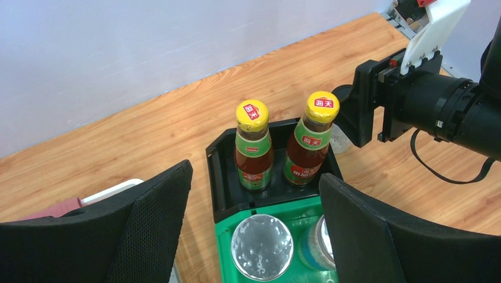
(1) How far are you from the pink cloth @ <56, 209>? Measure from the fingertips.
Solution: I'd put it at 29.2 cm.
